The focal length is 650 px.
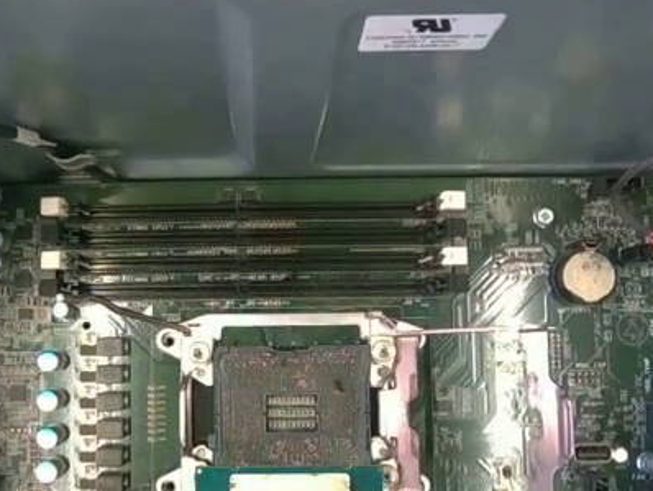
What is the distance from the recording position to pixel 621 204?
0.888 ft

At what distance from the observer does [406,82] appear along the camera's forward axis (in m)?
0.182

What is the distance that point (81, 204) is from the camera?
0.244 m

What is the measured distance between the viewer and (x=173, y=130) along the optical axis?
0.696ft

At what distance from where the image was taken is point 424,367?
0.253 metres

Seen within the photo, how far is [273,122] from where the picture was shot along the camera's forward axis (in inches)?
8.13

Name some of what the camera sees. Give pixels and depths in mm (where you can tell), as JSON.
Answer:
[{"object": "cpu cover", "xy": [407, 411], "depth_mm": 242}, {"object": "thin wire levers", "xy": [458, 330]}]

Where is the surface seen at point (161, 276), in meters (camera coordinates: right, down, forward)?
(-0.064, 0.012, 0.248)

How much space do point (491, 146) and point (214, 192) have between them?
0.104 metres

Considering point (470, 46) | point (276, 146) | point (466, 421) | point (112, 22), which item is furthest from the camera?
point (466, 421)

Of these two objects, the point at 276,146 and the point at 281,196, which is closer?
the point at 276,146

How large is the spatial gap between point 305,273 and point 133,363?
75mm

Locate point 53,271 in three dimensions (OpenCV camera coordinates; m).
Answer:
(-0.101, 0.009, 0.232)

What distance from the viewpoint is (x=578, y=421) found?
0.837 ft

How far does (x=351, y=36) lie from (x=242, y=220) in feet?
0.369

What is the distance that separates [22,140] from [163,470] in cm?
12.9

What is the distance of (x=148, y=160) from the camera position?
24.6 centimetres

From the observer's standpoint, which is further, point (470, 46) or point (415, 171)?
point (415, 171)
